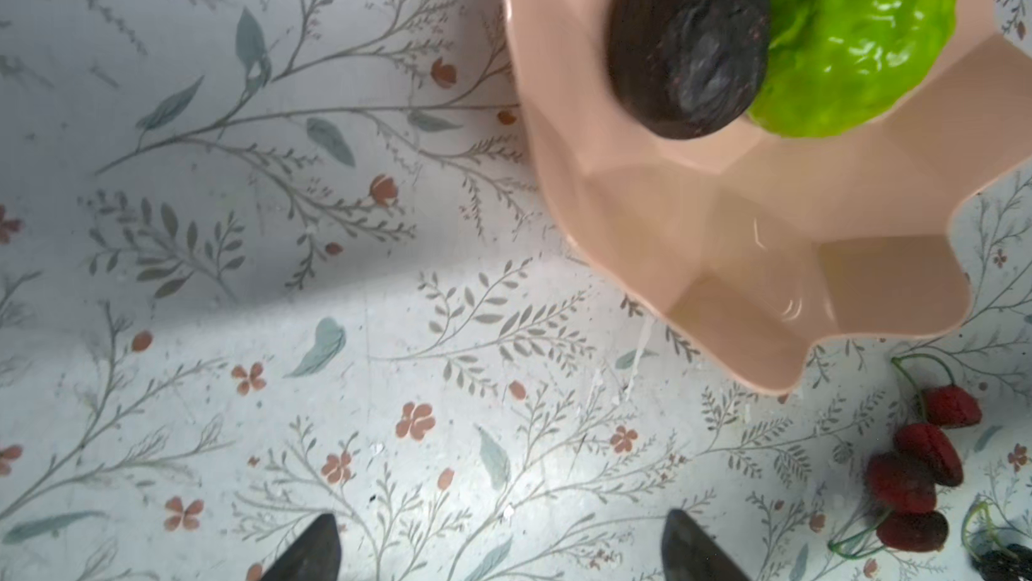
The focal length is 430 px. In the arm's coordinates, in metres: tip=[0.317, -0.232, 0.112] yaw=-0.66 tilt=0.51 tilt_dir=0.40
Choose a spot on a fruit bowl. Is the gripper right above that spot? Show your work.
Fruit bowl: pixel (745, 228)
Where the gripper would land: (436, 409)
Gap right in the picture ~ 0.146 m
Gap up in the picture ~ 0.076 m
Picture right, in the arm's axes = (cos(yaw), sin(yaw)) = (cos(-0.66), sin(-0.66)) = (0.790, -0.613)
Picture up, in the arm's axes = (-sin(yaw), cos(yaw)) = (0.613, 0.790)
Move = gap right * picture right + gap up * picture up = 0.146 * (0.790, -0.613) + 0.076 * (0.613, 0.790) = (0.162, -0.029) m
New position = tip + move = (0.317, -0.232) + (0.162, -0.029) = (0.479, -0.261) m
Length of the move = sqrt(0.162**2 + (-0.029)**2) = 0.165 m
Lined up (within 0.02 m)? 0.165 >= 0.02, so no
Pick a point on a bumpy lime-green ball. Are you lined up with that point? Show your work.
Bumpy lime-green ball: pixel (856, 24)
Where the gripper would land: (436, 409)
Gap right in the picture ~ 0.145 m
Gap up in the picture ~ 0.139 m
Picture right, in the arm's axes = (cos(yaw), sin(yaw)) = (cos(-0.66), sin(-0.66)) = (0.790, -0.613)
Picture up, in the arm's axes = (-sin(yaw), cos(yaw)) = (0.613, 0.790)
Move = gap right * picture right + gap up * picture up = 0.145 * (0.790, -0.613) + 0.139 * (0.613, 0.790) = (0.200, 0.021) m
New position = tip + move = (0.317, -0.232) + (0.200, 0.021) = (0.517, -0.211) m
Length of the move = sqrt(0.200**2 + 0.021**2) = 0.201 m
Lined up (within 0.02 m)? 0.201 >= 0.02, so no
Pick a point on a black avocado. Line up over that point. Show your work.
Black avocado: pixel (689, 24)
Where the gripper would land: (436, 409)
Gap right in the picture ~ 0.082 m
Gap up in the picture ~ 0.137 m
Picture right, in the arm's axes = (cos(yaw), sin(yaw)) = (cos(-0.66), sin(-0.66)) = (0.790, -0.613)
Picture up, in the arm's axes = (-sin(yaw), cos(yaw)) = (0.613, 0.790)
Move = gap right * picture right + gap up * picture up = 0.082 * (0.790, -0.613) + 0.137 * (0.613, 0.790) = (0.149, 0.058) m
New position = tip + move = (0.317, -0.232) + (0.149, 0.058) = (0.466, -0.174) m
Length of the move = sqrt(0.149**2 + 0.058**2) = 0.160 m
Lined up before moving (within 0.02 m)? 0.160 >= 0.02, so no
